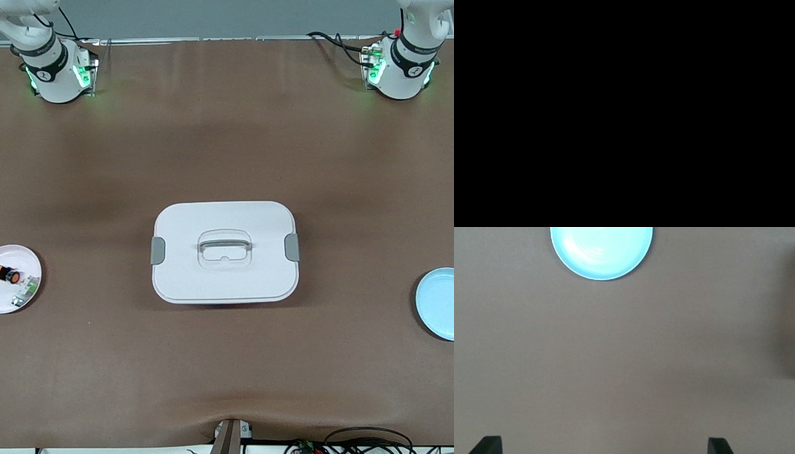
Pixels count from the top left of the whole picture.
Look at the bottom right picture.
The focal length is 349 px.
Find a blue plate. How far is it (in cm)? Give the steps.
Position in the image: (602, 228)
Edge pixels: (549, 227), (653, 227)
Size in pixels = 653 - 549 = 104 px
Actual size ~ 18.8 cm
Depth = focal length * actual size / size in pixels = 349 * 18.8 / 104 = 63.1 cm
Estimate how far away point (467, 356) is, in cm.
68.0
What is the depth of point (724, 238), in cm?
63.9
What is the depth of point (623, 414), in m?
0.686
